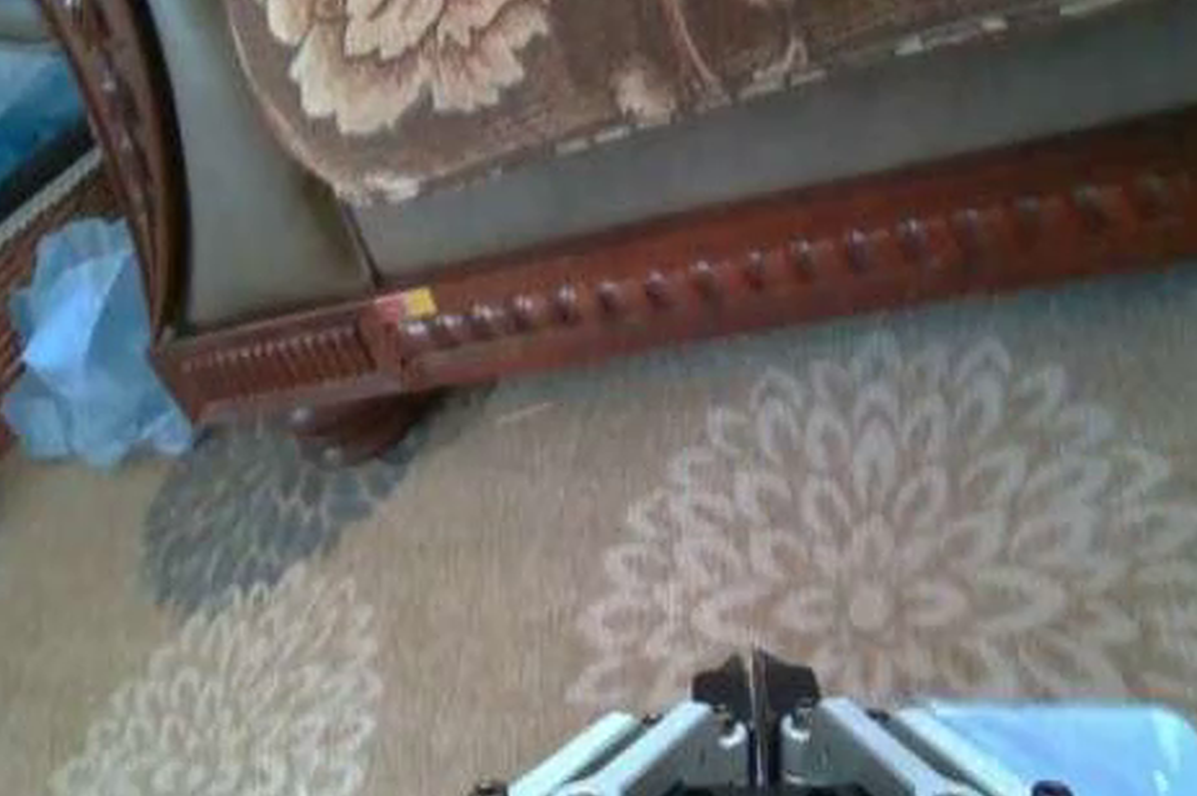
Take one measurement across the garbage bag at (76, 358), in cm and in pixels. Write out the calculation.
True size: about 27.2 cm
Endpoints: (41, 243), (110, 465)
Size in pixels = sqrt((110 - 41)^2 + (465 - 243)^2) = 232 px
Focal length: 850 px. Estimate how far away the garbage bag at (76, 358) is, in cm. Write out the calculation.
Depth = focal length * true size / size in pixels = 850 * 27.2 / 232 = 99.7 cm
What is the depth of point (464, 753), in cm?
62.7
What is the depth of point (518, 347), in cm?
72.5
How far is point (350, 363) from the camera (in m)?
0.77
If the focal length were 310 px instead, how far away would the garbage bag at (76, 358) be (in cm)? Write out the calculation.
Depth = focal length * true size / size in pixels = 310 * 27.2 / 232 = 36.3 cm
